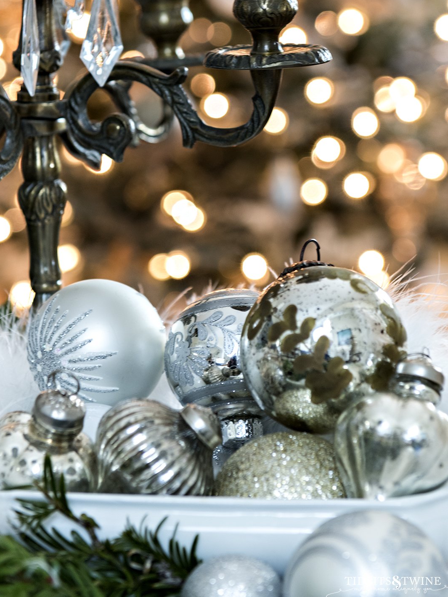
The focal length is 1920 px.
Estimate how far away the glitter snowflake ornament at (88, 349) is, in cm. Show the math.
Edges: (27, 339), (166, 339)
Physical span ≈ 7.3 cm
Span in pixels = 166 - 27 = 139 px
Depth = focal length × physical span / span in pixels = 1920 × 7.3 / 139 = 100.8 cm
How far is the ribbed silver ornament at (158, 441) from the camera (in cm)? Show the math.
Edges: (95, 443), (220, 442)
Physical span ≈ 6.0 cm
Span in pixels = √((220 - 95)² + (443 - 442)²) = 125 px
Depth = focal length × physical span / span in pixels = 1920 × 6.0 / 125 = 92.2 cm
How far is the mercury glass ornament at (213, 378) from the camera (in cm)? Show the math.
Edges: (219, 290), (224, 446)
Physical span ≈ 8.1 cm
Span in pixels = √((224 - 219)² + (446 - 290)²) = 156 px
Depth = focal length × physical span / span in pixels = 1920 × 8.1 / 156 = 99.7 cm
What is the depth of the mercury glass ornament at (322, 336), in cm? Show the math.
Edges: (376, 284), (266, 411)
Physical span ≈ 8.3 cm
Span in pixels = √((376 - 266)² + (411 - 284)²) = 168 px
Depth = focal length × physical span / span in pixels = 1920 × 8.3 / 168 = 94.9 cm
